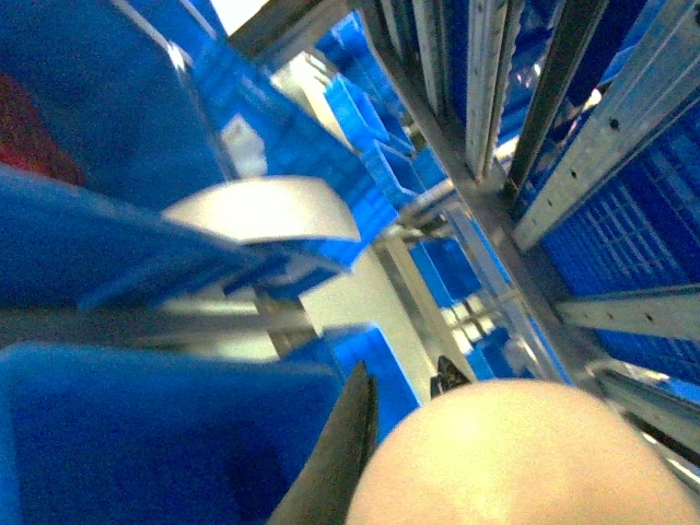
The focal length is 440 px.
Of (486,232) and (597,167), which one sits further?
(486,232)

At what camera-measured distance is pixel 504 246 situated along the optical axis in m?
0.85

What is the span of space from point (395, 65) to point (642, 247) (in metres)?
0.78

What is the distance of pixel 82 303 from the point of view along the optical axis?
1.371 ft

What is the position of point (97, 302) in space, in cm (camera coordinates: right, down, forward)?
(-25.5, 2.9, 43.1)

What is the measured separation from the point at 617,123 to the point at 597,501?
0.30 m

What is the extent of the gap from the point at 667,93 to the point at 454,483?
25.3cm

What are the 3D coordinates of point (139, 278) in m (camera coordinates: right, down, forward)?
(-0.210, 0.005, 0.422)

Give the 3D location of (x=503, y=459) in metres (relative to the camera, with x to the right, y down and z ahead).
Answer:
(0.023, 0.029, 0.069)

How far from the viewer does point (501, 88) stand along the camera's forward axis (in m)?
0.58

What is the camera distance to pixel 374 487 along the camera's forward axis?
74mm

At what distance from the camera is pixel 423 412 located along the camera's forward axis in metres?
0.09

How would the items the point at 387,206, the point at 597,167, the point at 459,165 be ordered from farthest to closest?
the point at 459,165 > the point at 387,206 > the point at 597,167

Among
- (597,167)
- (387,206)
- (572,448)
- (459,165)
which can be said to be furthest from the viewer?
(459,165)

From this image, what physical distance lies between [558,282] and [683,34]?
2.195ft

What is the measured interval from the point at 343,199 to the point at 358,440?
0.59 m

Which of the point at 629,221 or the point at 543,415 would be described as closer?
the point at 543,415

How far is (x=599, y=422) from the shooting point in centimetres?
7.5

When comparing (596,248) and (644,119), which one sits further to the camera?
(596,248)

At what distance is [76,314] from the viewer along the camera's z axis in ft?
1.37

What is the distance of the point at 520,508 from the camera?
6.3 cm

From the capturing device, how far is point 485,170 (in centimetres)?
88.2
